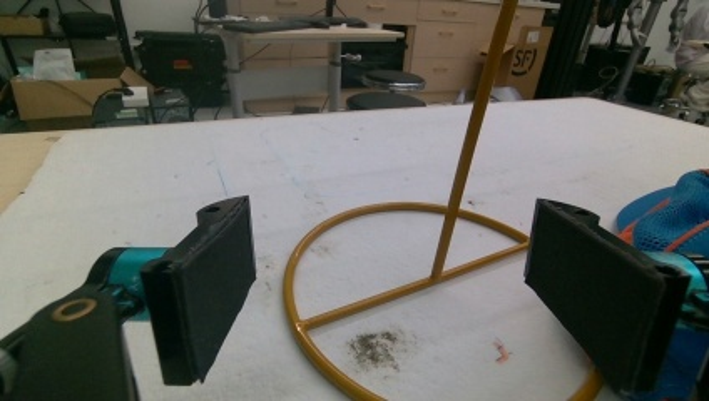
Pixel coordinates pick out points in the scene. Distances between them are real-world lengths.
The Euclidean distance from point x=527, y=335 to point x=420, y=29 measures 2.6 m.
The estimated depth of point x=663, y=30 from the camera is 2.5 m.
The direct distance between point x=582, y=91 and point x=663, y=30 works out to 0.6 m.
The distance between the lens and point x=420, y=29 is 2.5 m.
From the lens, point x=592, y=136 is about 0.5 m away.
Of point x=467, y=203 and point x=527, y=335, the one sitting further away is point x=467, y=203.
